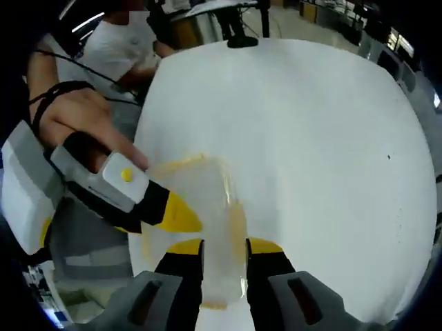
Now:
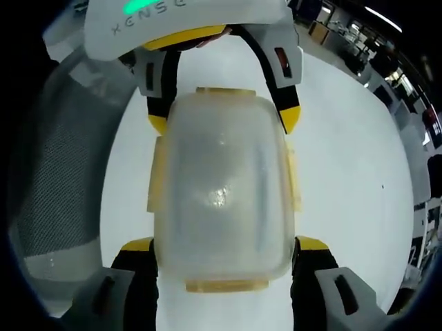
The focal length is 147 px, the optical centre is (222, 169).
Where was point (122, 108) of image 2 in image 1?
[134, 131]
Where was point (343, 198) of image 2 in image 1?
[335, 175]
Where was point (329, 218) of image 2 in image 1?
[317, 196]
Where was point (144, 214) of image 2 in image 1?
hidden
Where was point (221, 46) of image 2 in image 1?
[204, 57]
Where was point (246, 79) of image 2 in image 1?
[226, 84]
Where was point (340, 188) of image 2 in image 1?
[329, 165]
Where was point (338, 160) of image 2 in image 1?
[325, 137]
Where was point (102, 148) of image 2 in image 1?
hidden
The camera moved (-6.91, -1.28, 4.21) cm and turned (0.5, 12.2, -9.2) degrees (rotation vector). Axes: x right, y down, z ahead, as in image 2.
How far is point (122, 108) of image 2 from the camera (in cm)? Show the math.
Same point in image 1: (134, 131)
Lens distortion: too large to triangulate
Depth by eye ≈ 21.5 cm
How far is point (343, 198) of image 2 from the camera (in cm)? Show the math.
Same point in image 1: (335, 175)
Lens distortion: too large to triangulate
Depth by eye ≈ 18.4 cm
